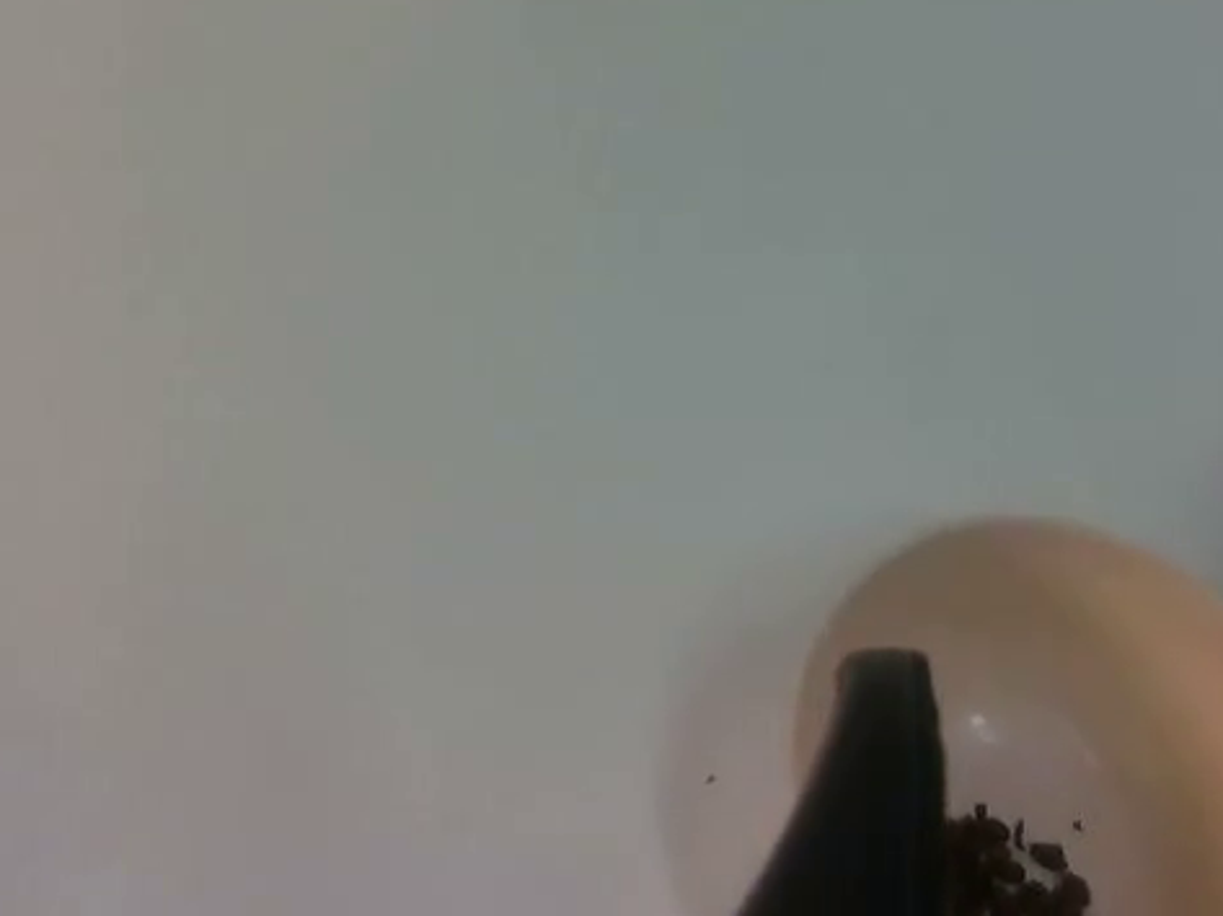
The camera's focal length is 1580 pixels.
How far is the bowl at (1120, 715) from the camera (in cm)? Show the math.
Actual size ≈ 9.2 cm
Edges: (1045, 839), (1168, 566)
Size in the image = √((1168 - 1045)² + (839 - 566)²) = 299 px
Distance from the camera = focal length · actual size / size in the image = 1580 · 9.2 / 299 = 48.6 cm
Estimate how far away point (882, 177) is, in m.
0.615
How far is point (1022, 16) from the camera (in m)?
0.683
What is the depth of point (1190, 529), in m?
0.543
